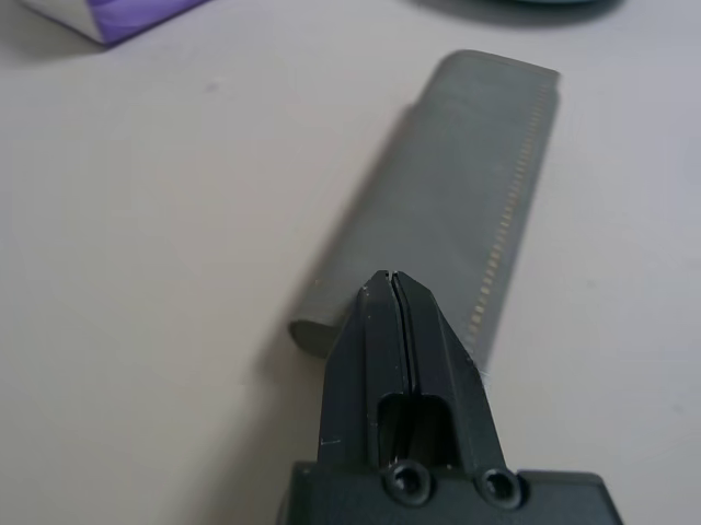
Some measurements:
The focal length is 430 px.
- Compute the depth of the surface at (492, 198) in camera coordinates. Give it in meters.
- Seen from the camera, the surface at (492, 198) lies at a depth of 0.163 m.
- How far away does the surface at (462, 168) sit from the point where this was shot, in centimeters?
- Looking through the camera, the surface at (462, 168) is about 16.9 cm away.
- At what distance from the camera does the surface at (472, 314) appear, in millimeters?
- The surface at (472, 314) appears at a camera distance of 136 mm.
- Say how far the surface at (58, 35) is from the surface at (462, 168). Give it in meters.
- The surface at (462, 168) lies at a distance from the surface at (58, 35) of about 0.246 m.
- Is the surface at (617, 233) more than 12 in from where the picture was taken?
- No
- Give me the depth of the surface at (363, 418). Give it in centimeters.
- From the viewpoint of this photo, the surface at (363, 418) is 8.2 cm away.
